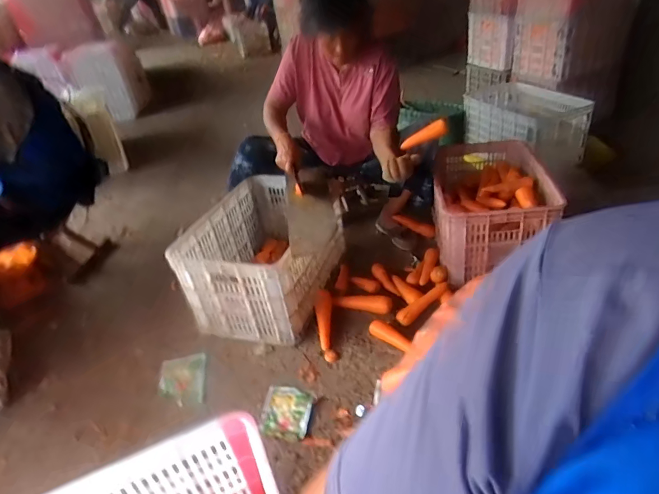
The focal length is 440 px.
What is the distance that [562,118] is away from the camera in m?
1.775

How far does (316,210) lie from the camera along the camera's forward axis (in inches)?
49.98

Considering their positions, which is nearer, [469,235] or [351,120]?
[469,235]

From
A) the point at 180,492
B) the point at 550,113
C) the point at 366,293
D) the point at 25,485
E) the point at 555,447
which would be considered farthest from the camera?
the point at 550,113

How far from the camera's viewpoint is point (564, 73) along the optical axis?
219.9cm

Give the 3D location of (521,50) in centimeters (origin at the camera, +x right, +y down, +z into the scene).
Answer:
(98.4, -100.8, 219.3)

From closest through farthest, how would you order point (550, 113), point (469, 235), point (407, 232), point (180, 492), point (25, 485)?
point (180, 492), point (25, 485), point (469, 235), point (407, 232), point (550, 113)

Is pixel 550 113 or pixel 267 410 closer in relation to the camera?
pixel 267 410

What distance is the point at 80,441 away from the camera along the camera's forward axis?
1.115 m

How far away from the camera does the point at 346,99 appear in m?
1.490

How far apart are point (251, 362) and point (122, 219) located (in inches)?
45.05

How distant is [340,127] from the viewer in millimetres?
1545

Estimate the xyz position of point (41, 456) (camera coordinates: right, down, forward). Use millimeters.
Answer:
(-659, 482, 1088)

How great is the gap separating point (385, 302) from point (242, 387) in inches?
18.44

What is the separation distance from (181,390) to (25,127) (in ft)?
3.032

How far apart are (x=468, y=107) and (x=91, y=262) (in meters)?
1.691

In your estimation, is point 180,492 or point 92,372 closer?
point 180,492

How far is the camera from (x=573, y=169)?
1.804 m

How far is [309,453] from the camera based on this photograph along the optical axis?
3.310ft

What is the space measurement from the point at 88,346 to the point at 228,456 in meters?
0.876

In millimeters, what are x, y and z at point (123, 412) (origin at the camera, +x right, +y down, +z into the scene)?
(-514, 417, 1171)

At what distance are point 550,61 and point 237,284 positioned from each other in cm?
189.5

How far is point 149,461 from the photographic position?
0.745 meters
